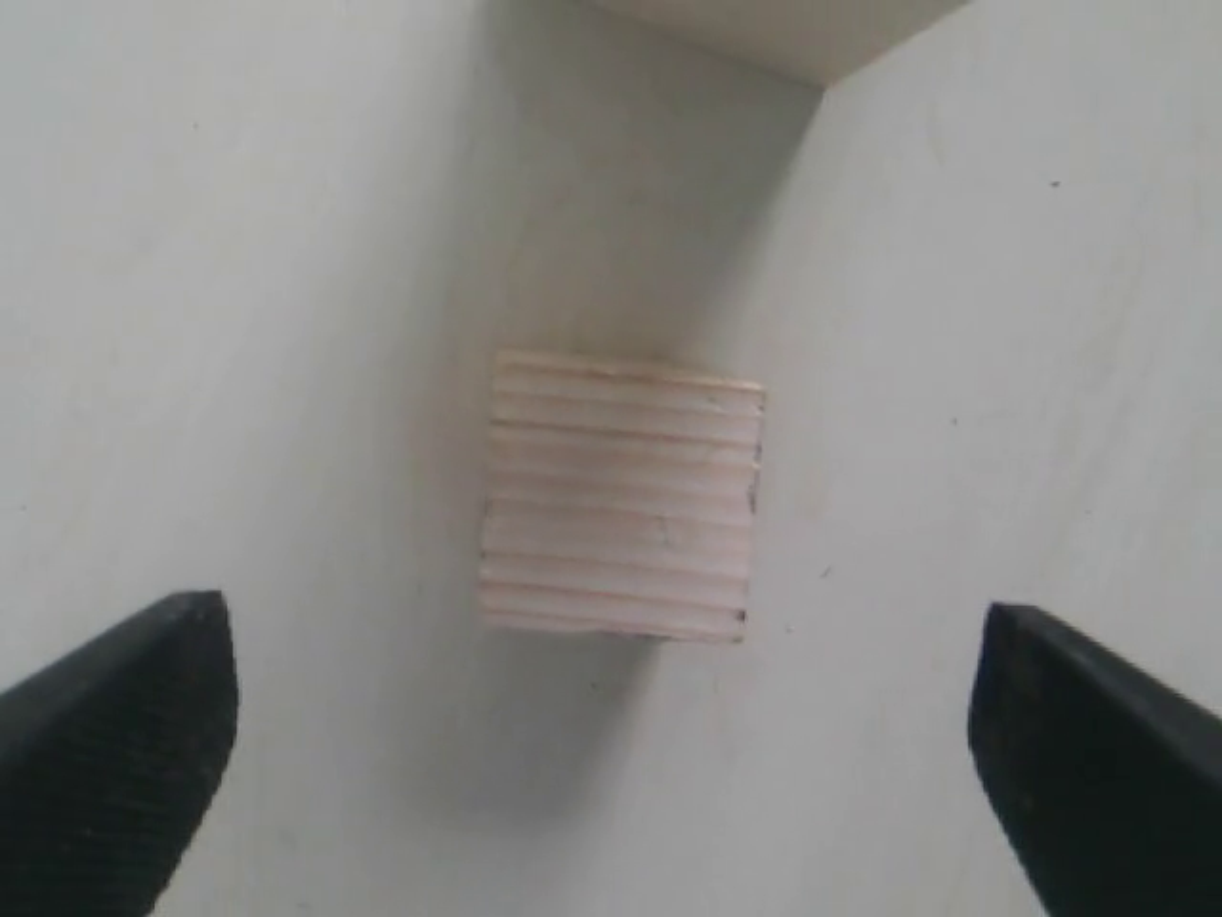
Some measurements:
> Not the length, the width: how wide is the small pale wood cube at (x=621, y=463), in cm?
4.8 cm.
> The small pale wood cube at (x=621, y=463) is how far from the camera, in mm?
168 mm.
